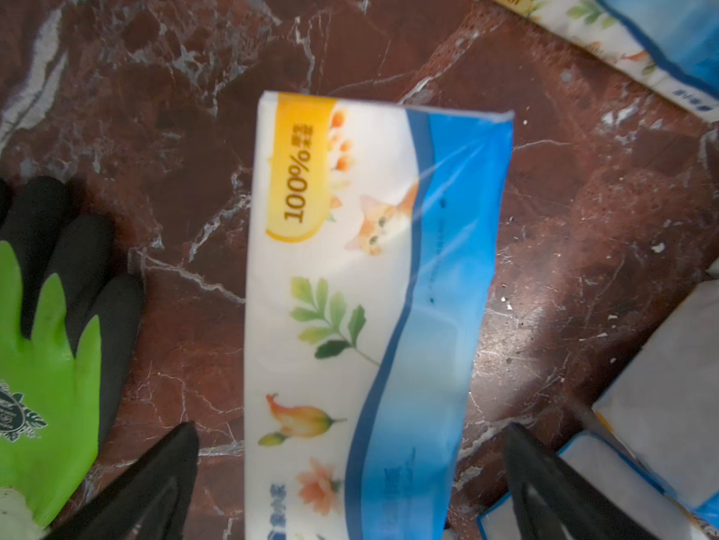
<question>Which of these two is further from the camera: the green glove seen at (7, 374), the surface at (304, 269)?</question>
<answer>The green glove seen at (7, 374).</answer>
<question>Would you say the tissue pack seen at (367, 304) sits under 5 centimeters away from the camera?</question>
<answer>Nope.</answer>
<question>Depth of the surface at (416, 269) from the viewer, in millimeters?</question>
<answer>81 millimeters.</answer>
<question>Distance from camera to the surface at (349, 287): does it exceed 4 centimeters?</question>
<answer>Yep.</answer>
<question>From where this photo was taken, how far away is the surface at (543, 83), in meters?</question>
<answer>0.154 meters.</answer>
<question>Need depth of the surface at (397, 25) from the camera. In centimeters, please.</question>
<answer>14.8 centimeters.</answer>
